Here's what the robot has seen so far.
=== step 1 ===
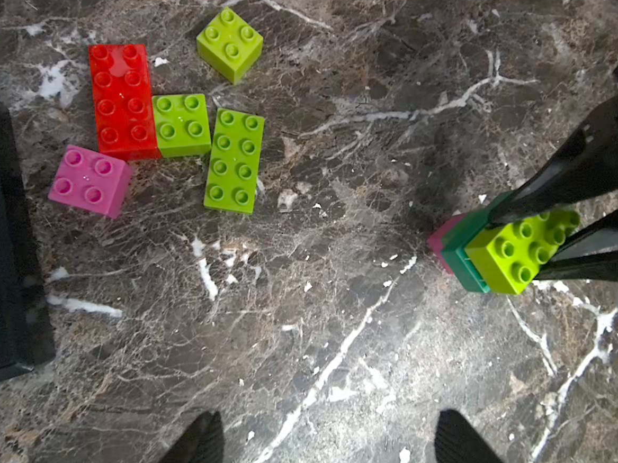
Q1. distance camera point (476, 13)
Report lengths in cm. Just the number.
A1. 30.9

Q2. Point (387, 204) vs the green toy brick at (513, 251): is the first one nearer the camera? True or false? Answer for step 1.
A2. False.

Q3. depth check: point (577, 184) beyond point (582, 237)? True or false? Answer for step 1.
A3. False.

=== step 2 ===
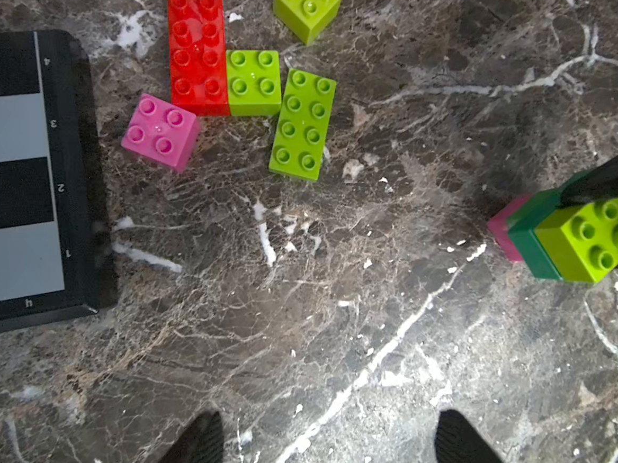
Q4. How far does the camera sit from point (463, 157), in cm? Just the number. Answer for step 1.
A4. 28.9

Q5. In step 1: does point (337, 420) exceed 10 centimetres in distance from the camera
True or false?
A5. True.

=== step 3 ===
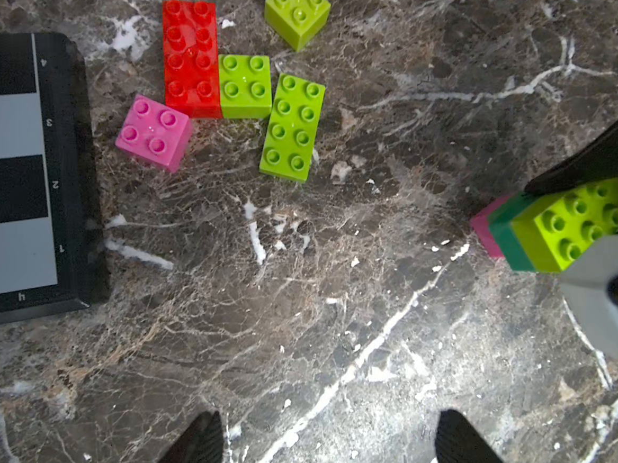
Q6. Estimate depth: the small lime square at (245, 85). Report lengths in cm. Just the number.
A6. 22.3

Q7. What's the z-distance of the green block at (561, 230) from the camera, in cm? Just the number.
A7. 17.8

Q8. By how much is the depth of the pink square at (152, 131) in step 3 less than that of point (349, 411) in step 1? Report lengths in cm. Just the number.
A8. 3.5

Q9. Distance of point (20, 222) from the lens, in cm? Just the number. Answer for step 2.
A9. 18.3

